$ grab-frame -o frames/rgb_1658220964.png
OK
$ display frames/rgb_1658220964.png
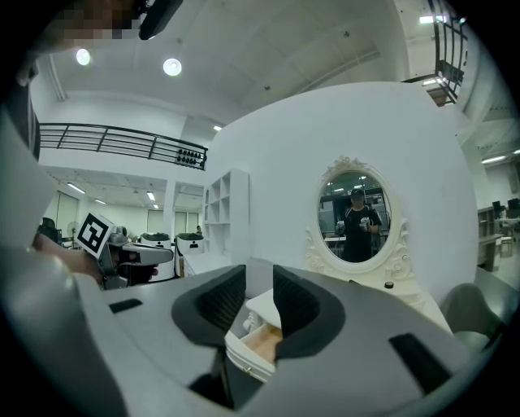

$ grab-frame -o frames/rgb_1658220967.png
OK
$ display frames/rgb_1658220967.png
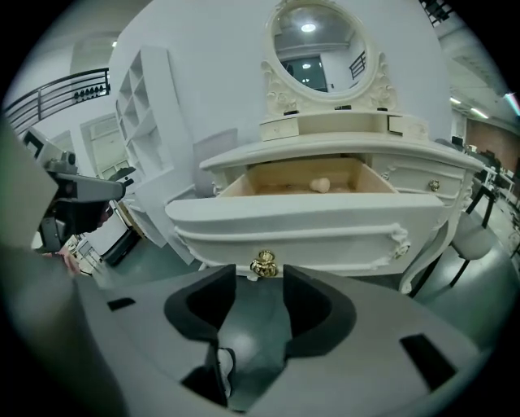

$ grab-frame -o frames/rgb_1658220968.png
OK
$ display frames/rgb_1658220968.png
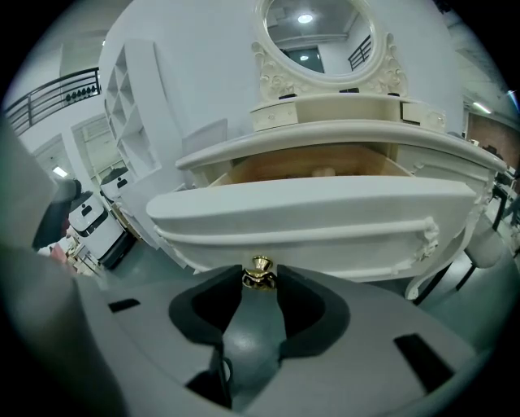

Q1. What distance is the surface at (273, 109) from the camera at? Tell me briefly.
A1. Close to 0.37 m.

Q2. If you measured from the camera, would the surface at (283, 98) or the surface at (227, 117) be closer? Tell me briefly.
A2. That's the surface at (283, 98).

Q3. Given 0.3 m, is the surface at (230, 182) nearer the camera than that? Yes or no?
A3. Yes

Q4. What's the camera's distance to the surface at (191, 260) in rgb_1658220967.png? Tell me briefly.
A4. It's 0.95 m away.

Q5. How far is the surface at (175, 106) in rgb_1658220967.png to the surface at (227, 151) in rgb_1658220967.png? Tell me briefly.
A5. roughly 0.64 m

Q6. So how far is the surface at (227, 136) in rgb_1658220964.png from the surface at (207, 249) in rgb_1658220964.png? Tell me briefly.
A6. 2.18 m

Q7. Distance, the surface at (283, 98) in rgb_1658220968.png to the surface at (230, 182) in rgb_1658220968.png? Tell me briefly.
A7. Somewhere around 0.37 m.

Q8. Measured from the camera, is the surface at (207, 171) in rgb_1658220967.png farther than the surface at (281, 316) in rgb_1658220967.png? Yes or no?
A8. No

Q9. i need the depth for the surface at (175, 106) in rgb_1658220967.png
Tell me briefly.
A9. Its depth is about 0.69 m.

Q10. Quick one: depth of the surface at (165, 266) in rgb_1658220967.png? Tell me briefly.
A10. 1.00 m.

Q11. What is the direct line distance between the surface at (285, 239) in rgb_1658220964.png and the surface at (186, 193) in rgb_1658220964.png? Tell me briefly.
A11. I get 3.83 m.

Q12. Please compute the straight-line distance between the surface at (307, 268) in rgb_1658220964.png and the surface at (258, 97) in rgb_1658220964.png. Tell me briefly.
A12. Roughly 5.29 m in a straight line.

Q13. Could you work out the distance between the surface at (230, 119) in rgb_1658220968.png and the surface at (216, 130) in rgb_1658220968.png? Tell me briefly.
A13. I'd say 0.10 m.

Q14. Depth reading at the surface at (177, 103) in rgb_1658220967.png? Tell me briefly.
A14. The depth is 0.70 m.

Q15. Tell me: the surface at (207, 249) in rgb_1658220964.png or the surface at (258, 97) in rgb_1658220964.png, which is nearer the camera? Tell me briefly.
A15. The surface at (207, 249) in rgb_1658220964.png.

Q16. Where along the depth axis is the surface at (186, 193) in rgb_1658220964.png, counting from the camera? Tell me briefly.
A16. I'd say 3.69 m.

